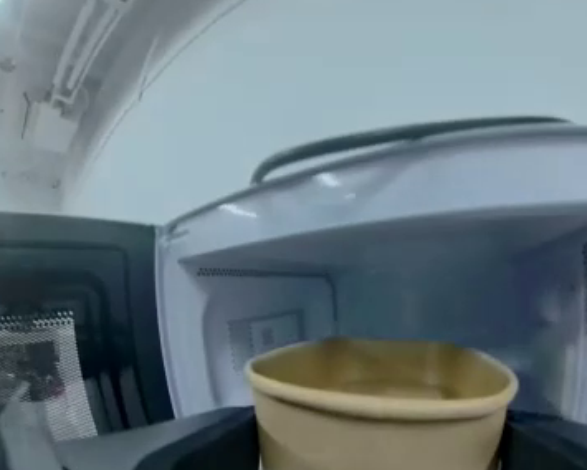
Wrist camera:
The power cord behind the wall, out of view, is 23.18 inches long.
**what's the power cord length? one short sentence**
The power cord is 23.18 inches long.

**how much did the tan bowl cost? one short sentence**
The photo doesn't show what the bowl cost, so I can't tell.

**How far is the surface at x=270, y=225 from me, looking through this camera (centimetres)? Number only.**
15.5

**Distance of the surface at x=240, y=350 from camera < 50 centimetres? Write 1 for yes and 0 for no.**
1

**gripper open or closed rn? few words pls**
Closed around an object

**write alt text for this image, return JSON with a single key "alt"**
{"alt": "Wrist camera view of a tan paper bowl held by a dark gripper in front of an open white microwave"}

